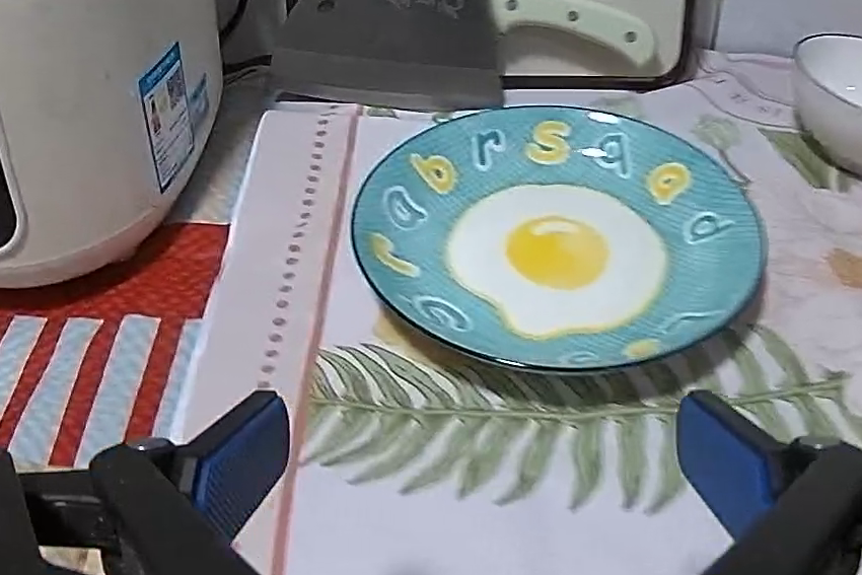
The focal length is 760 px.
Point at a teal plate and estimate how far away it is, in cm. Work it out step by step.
Pixel: (539, 238)
Endpoints: (352, 238), (763, 238)
Size in pixels = 763 - 352 = 411 px
Physical size: about 19.7 cm
Distance from the camera = focal length * physical size / size in pixels = 760 * 19.7 / 411 = 36.4 cm
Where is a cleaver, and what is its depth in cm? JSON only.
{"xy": [386, 32], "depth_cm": 48.1}
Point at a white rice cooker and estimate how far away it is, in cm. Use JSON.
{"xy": [3, 9], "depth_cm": 25.1}
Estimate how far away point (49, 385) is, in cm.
30.9
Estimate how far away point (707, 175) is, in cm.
39.6
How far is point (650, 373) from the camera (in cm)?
32.5
